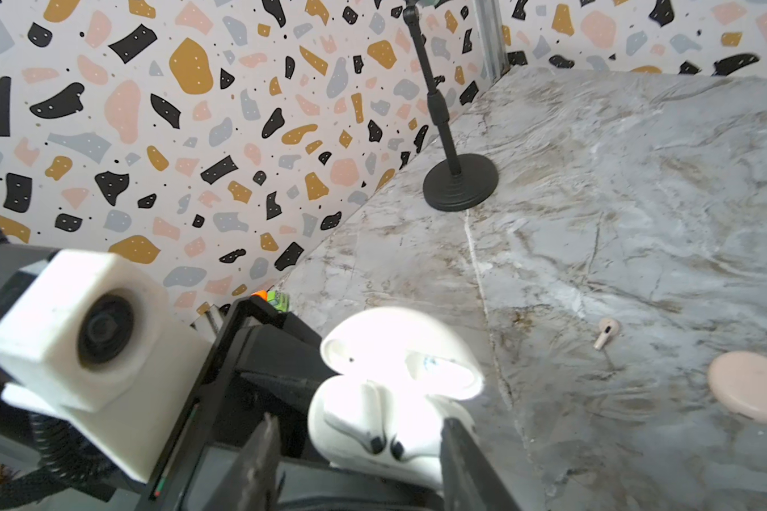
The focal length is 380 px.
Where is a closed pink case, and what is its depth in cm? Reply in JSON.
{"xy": [754, 386], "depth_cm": 28.0}
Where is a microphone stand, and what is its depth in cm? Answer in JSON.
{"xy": [460, 181], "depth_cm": 58.2}
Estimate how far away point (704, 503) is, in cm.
26.4
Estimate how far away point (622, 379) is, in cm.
33.4
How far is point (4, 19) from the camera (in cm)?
41.7
